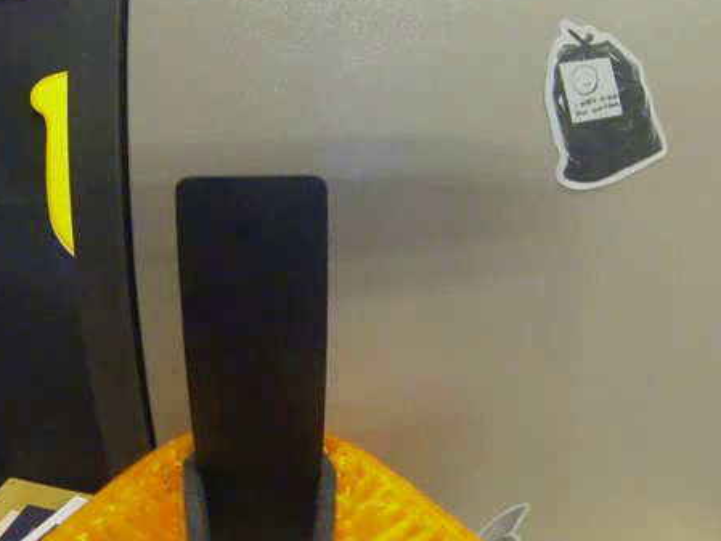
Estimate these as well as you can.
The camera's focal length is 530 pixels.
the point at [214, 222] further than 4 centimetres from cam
yes
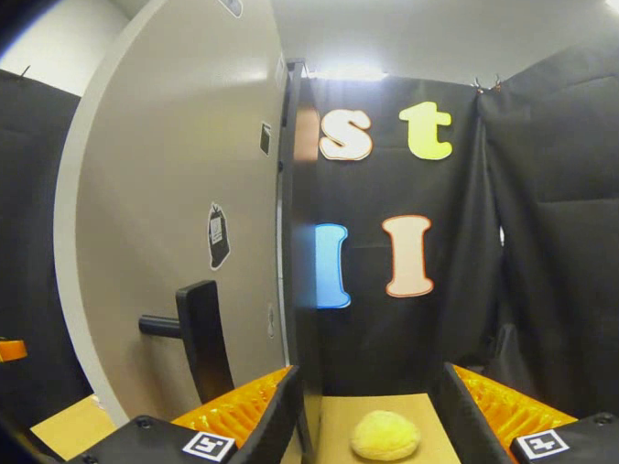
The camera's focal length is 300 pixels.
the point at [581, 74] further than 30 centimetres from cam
yes
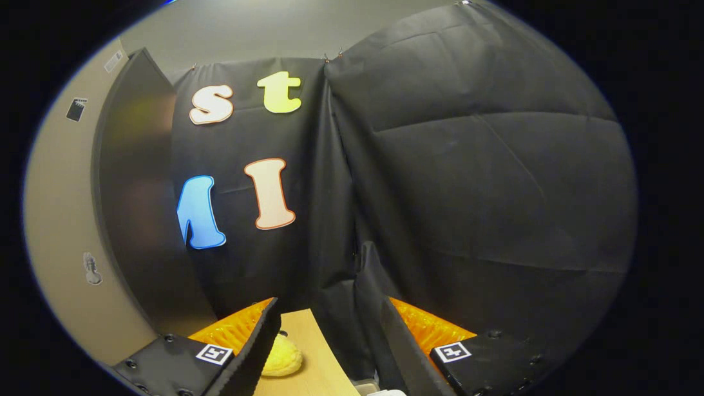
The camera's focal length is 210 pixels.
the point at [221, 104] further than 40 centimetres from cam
yes
